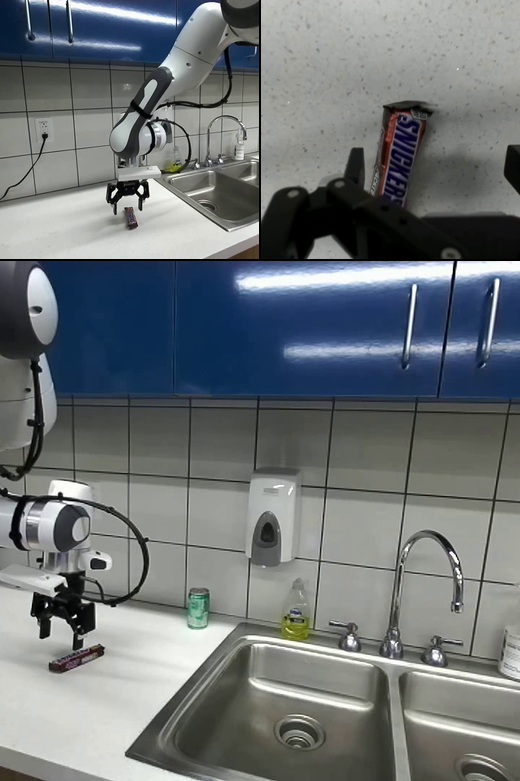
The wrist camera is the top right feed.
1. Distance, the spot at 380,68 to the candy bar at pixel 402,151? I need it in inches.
~2.5 in.
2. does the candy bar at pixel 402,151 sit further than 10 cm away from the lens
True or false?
True.
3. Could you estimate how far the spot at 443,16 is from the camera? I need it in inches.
~7.3 in.
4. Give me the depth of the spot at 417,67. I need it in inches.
~7.7 in.
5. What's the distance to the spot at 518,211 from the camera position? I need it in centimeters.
~24.5 cm.
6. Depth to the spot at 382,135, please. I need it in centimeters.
~19.5 cm.
